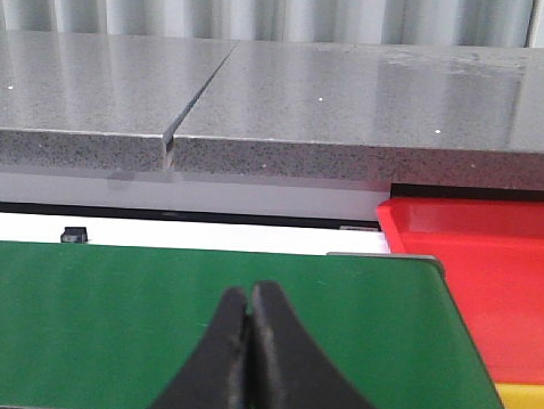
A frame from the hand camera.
the spot at pixel (x=262, y=181) / the spot at pixel (x=354, y=395) distance (centimeters):
48
closest to lens, the spot at pixel (x=448, y=144) or the spot at pixel (x=453, y=376):
spot at pixel (x=453, y=376)
far object the spot at pixel (x=7, y=220) vs the spot at pixel (x=179, y=39):
spot at pixel (x=179, y=39)
closer: the spot at pixel (x=354, y=395) or the spot at pixel (x=437, y=194):
spot at pixel (x=354, y=395)
the spot at pixel (x=262, y=181) z distance from camera (centimeters):
55
Euclidean distance the spot at pixel (x=437, y=194) to the spot at pixel (x=453, y=376) (centimeters):
29
